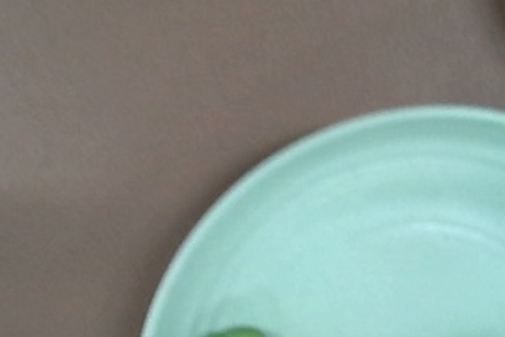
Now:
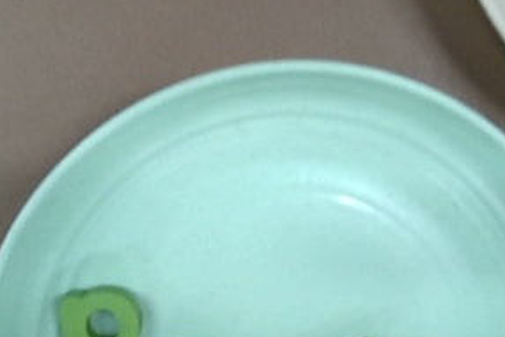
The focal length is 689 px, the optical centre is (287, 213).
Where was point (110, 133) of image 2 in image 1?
[241, 190]
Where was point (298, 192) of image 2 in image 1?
[411, 226]
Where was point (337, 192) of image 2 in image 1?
[447, 223]
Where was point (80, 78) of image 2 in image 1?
[201, 139]
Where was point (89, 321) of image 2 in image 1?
out of view
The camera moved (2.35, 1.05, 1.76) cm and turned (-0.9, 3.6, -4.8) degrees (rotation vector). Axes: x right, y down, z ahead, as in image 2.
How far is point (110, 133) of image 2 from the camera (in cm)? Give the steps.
Same point in image 1: (241, 190)
Lens distortion: small
Without the rotation = (241, 190) rotated by (0.9, -3.6, 4.8) degrees = (200, 173)
Disparity in x = 200 − 110 = 90 px
Pixels from centre = 200 − 287 = -87 px
Depth = (focal length × move right − pixels from centre × move ahead) / disparity = (689 × 2.35 − (-87) × 1.76) / 90 = (1619.15 − (-153.12)) / 90 = 1772.27 / 90 = 19.7 cm
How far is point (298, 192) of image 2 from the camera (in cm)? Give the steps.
Same point in image 1: (411, 226)
Lens distortion: small
Without the rotation = (411, 226) rotated by (0.9, -3.6, 4.8) degrees = (366, 224)
Disparity in x = 366 − 298 = 68 px
Pixels from centre = 366 − 287 = 79 px
Depth = (focal length × move right − pixels from centre × move ahead) / disparity = (689 × 2.35 − 79 × 1.76) / 68 = (1619.15 − 139.04) / 68 = 1480.11 / 68 = 21.8 cm
